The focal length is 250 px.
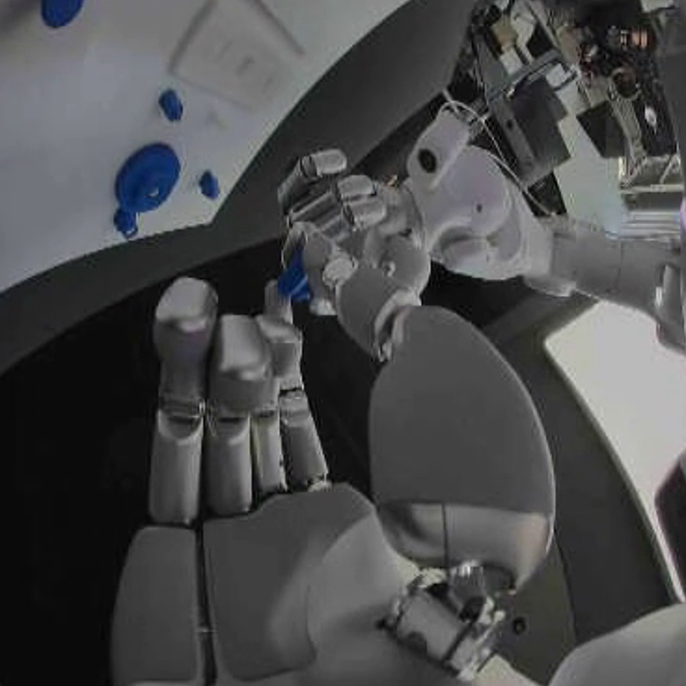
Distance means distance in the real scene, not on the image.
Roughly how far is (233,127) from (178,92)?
88 mm

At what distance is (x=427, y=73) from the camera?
381mm

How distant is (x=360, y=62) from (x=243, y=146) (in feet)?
0.589

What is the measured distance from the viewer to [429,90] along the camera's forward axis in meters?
0.466

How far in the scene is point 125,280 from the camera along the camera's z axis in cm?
25.7

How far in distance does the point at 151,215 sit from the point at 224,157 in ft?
0.315

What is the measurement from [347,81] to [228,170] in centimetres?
19.0

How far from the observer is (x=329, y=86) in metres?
0.261

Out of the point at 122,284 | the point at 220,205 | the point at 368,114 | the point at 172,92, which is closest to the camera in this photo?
the point at 172,92

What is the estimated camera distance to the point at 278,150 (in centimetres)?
32.0

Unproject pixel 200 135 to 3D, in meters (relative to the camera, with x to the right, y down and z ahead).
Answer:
(-0.129, -0.154, 0.176)

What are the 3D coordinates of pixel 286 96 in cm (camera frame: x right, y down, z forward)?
(-5.8, -21.3, 21.4)

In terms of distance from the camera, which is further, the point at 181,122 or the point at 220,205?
the point at 220,205

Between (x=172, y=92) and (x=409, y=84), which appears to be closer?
(x=172, y=92)

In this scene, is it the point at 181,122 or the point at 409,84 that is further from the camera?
the point at 409,84

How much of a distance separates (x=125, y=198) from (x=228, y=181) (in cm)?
15.7

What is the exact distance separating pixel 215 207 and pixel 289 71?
18.8 centimetres

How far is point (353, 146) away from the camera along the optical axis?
20.40 inches

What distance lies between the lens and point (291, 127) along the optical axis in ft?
0.959

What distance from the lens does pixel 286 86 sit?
0.199 m

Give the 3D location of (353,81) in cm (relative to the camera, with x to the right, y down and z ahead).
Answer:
(1.8, -29.7, 28.0)

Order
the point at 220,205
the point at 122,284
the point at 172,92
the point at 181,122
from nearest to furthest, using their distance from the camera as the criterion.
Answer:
1. the point at 172,92
2. the point at 181,122
3. the point at 122,284
4. the point at 220,205

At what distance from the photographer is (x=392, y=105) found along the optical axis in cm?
43.5
